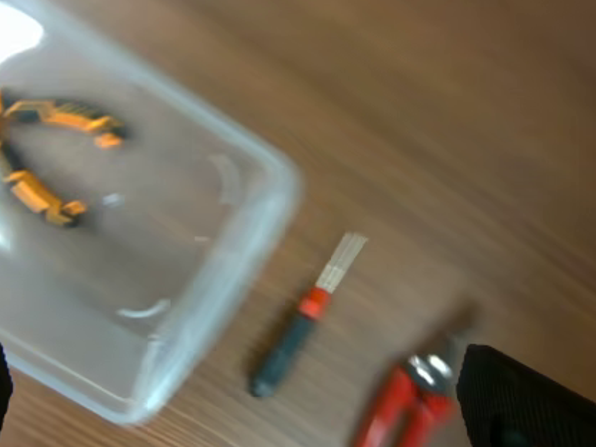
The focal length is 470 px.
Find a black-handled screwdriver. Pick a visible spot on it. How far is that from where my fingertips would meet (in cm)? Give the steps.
Where the fingertips would meet: at (234, 365), depth ≈ 9.5 cm
Black-handled screwdriver: at (270, 374), depth ≈ 35.5 cm
Ahead = object depth − fingertip depth = 35.5 − 9.5 = 26.0 cm
Right of the fingertips ≈ 2.7 cm
Down from the fingertips ≈ 10.3 cm
Straight-line distance = √(ahead² + right² + down²) = √(26.0² + 2.7² + 10.3²) = 28.1 cm
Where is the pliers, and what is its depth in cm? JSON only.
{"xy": [416, 397], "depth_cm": 36.8}
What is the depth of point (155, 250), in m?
0.363
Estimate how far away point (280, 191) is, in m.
0.362
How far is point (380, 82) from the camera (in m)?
0.358
